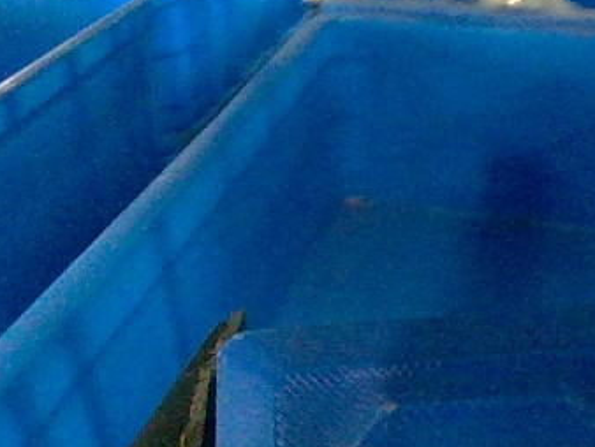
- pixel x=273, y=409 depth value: 70 millimetres
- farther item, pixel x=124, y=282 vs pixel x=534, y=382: pixel x=124, y=282
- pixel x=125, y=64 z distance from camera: 554 millimetres
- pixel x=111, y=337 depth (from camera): 281 millimetres
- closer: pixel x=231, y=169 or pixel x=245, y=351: pixel x=245, y=351
